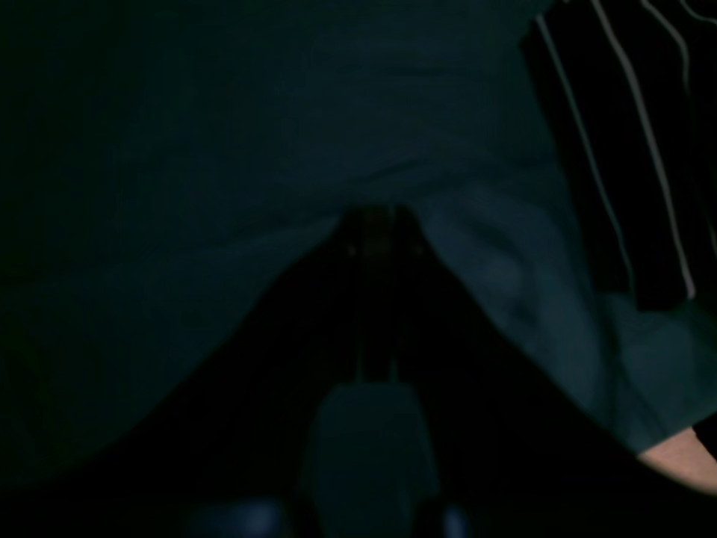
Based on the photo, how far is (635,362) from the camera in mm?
212

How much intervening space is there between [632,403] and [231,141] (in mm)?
240

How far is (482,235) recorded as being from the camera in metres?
0.196

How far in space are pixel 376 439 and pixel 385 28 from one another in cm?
18.9

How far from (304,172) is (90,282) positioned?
3.68 inches

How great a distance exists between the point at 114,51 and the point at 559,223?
214 millimetres

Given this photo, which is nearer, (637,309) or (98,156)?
(98,156)

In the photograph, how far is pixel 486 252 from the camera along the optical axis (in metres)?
0.196

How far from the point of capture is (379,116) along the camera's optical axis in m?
0.188

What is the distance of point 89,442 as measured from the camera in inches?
6.10

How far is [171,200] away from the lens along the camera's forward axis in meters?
0.167

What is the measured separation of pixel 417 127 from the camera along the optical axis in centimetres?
19.2

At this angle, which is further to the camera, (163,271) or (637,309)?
(637,309)

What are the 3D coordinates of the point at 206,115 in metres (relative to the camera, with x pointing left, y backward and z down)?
(0.063, -0.172, -0.064)

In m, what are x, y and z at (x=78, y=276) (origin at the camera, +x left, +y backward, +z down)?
(0.106, -0.158, 0.003)

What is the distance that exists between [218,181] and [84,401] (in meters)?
0.098

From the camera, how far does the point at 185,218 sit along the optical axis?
168mm

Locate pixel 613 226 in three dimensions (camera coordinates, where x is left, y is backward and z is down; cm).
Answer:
(-13.8, -21.2, -2.3)

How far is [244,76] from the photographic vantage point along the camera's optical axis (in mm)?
176

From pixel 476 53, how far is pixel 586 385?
0.586 feet
